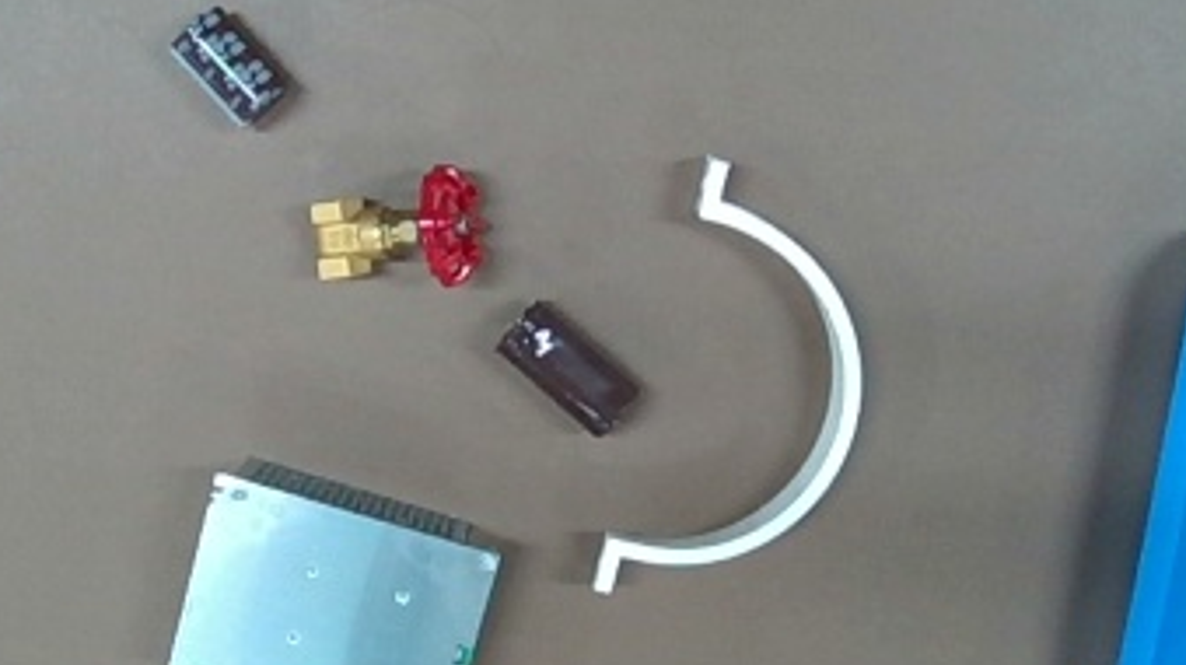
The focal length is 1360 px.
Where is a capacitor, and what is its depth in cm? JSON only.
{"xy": [236, 68], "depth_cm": 58.4}
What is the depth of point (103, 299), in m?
0.625
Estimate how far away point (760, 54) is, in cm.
58.9
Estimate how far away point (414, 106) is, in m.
0.602
